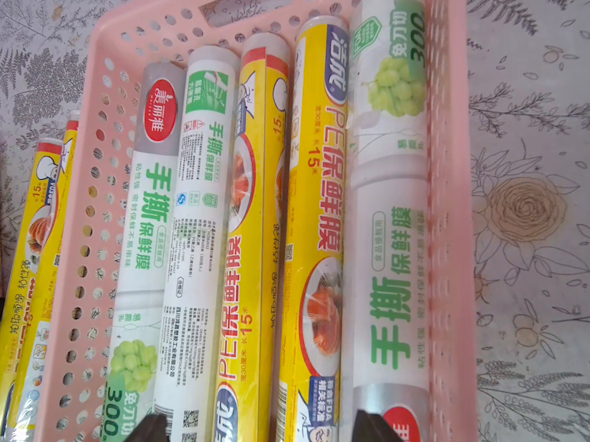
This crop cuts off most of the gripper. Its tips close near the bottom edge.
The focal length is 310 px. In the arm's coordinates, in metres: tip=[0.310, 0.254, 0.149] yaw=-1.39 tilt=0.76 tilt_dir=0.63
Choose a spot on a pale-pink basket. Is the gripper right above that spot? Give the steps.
Pale-pink basket: pixel (157, 27)
Where the gripper would land: (322, 386)
Error right in the image ≈ -0.113 m
Error up in the image ≈ 0.244 m
Image right, in the arm's axes = (cos(yaw), sin(yaw)) = (cos(-1.39), sin(-1.39)) = (0.180, -0.984)
Image up, in the arm's axes = (-sin(yaw), cos(yaw)) = (0.984, 0.180)
Move = error right · image right + error up · image up = -0.113 · (0.180, -0.984) + 0.244 · (0.984, 0.180) = (0.220, 0.155) m
New position = tip + move = (0.310, 0.254) + (0.220, 0.155) = (0.530, 0.409) m
Distance to move = √(0.220² + 0.155²) = 0.269 m
Lined up (within 0.02 m)? 0.269 ≥ 0.02, so no
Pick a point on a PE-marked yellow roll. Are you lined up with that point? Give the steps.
PE-marked yellow roll: pixel (37, 224)
Where the gripper would land: (322, 386)
Error right in the image ≈ -0.291 m
Error up in the image ≈ 0.126 m
Image right, in the arm's axes = (cos(yaw), sin(yaw)) = (cos(-1.39), sin(-1.39)) = (0.180, -0.984)
Image up, in the arm's axes = (-sin(yaw), cos(yaw)) = (0.984, 0.180)
Move = error right · image right + error up · image up = -0.291 · (0.180, -0.984) + 0.126 · (0.984, 0.180) = (0.072, 0.309) m
New position = tip + move = (0.310, 0.254) + (0.072, 0.309) = (0.382, 0.563) m
Distance to move = √(0.072² + 0.309²) = 0.317 m
Lined up (within 0.02 m)? 0.317 ≥ 0.02, so no
